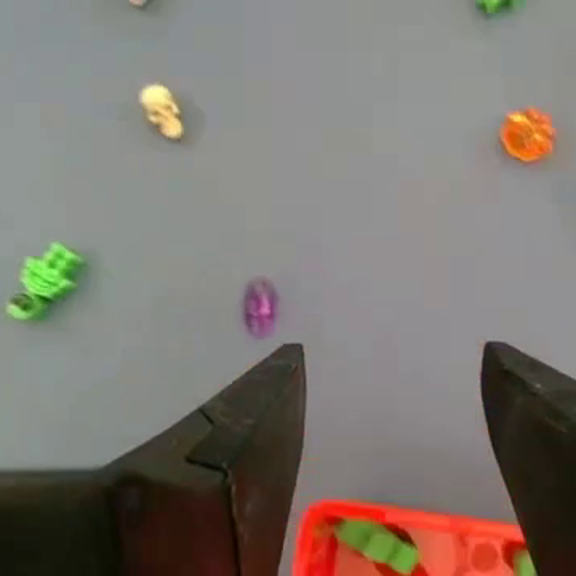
Operator: tool tip to the skull at (157, 96), in tool frame
(in metres)
Robot: Head 0.097 meters left, 0.054 meters up and 0.155 meters forward.
Operator: By how much should the gripper move forward to bring its tips level with the tiny purple trinket at (260, 293)? (in metres)
Robot: About 0.116 meters, forward only.
Operator: Is the tiny purple trinket at (260, 293) left or right of the gripper, and by how much? (in metres)
Robot: Approximately 0.049 meters left.
Operator: Gripper needs to go left or right to reach the green skeleton at (47, 272)?
Robot: Looks like left.
